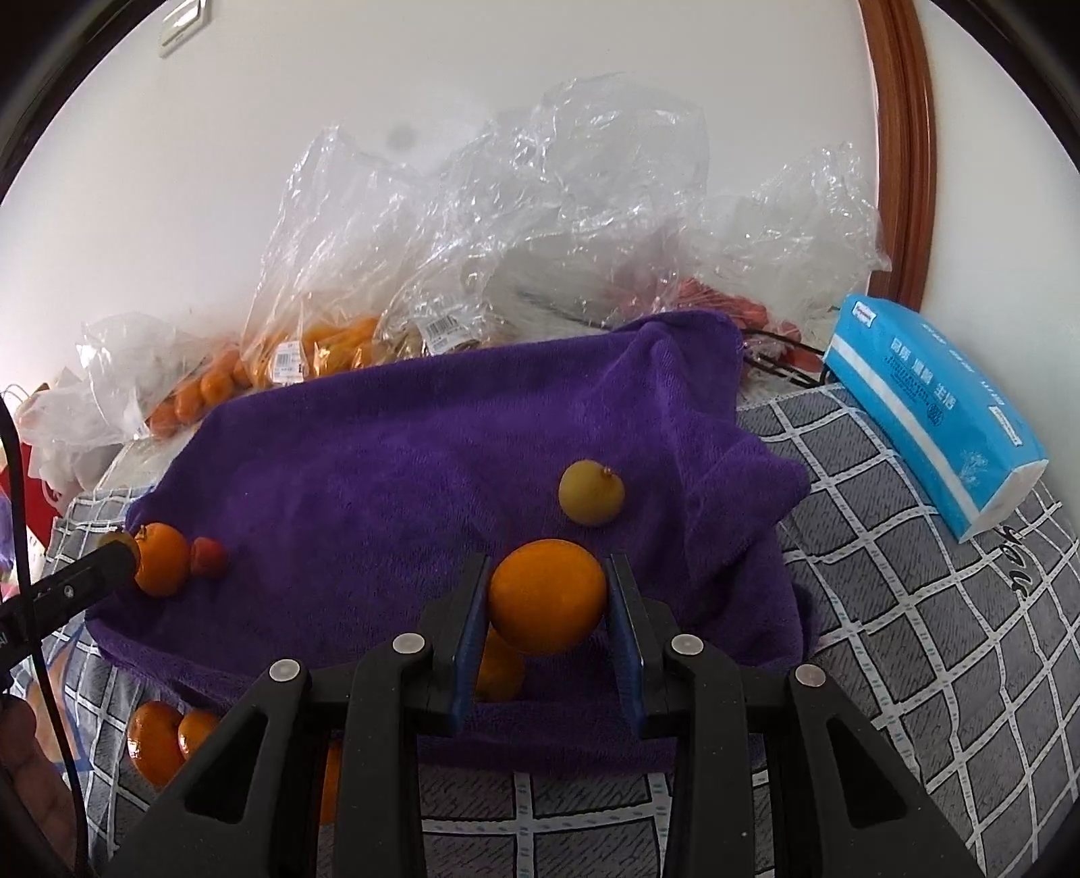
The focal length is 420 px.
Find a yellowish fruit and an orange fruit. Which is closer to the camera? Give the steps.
Yellowish fruit: at (590, 489), depth: about 16.6 cm
Orange fruit: at (549, 589), depth: about 9.7 cm
Depths: 9.7 < 16.6
Answer: orange fruit
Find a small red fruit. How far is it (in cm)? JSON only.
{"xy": [208, 553], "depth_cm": 15.8}
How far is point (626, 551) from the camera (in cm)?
16.2
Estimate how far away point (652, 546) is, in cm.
16.2
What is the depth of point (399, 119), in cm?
26.9
